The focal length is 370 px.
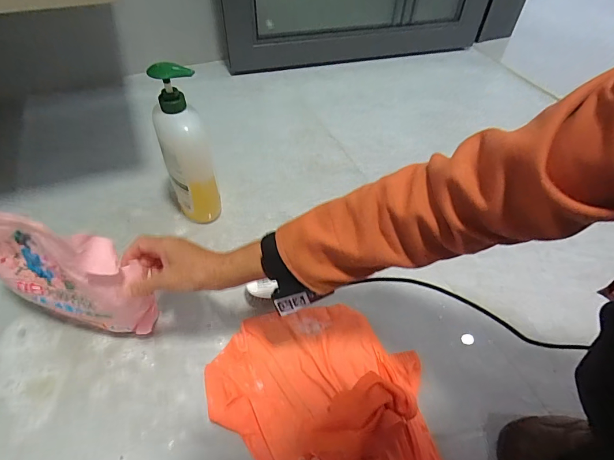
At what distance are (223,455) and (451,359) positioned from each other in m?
0.334

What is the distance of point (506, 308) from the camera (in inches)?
22.66

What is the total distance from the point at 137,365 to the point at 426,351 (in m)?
0.408

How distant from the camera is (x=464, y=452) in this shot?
0.435 meters

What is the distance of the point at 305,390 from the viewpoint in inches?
18.68

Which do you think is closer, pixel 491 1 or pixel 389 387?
pixel 389 387

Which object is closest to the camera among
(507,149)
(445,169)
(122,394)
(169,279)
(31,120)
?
(507,149)

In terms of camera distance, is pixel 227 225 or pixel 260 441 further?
pixel 227 225

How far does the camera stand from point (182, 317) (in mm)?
547

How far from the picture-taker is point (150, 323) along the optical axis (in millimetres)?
497

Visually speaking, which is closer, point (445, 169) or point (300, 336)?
point (445, 169)

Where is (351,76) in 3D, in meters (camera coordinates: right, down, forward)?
(0.124, -0.425, 1.027)

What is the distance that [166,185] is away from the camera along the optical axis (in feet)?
2.300

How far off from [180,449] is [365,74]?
96.4 cm

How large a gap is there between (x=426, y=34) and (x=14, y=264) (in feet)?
3.645

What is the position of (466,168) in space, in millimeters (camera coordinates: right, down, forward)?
(120, -46, 279)

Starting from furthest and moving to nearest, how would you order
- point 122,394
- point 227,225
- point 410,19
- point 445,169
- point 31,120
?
point 410,19, point 31,120, point 227,225, point 122,394, point 445,169

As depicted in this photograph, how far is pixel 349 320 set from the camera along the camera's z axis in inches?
20.54

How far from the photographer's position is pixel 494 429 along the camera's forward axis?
454 millimetres

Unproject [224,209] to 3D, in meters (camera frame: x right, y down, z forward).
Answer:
(-0.149, -0.037, 0.666)

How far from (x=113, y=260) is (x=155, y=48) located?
0.703m

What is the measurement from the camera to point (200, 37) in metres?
0.918

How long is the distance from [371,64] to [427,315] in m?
0.773
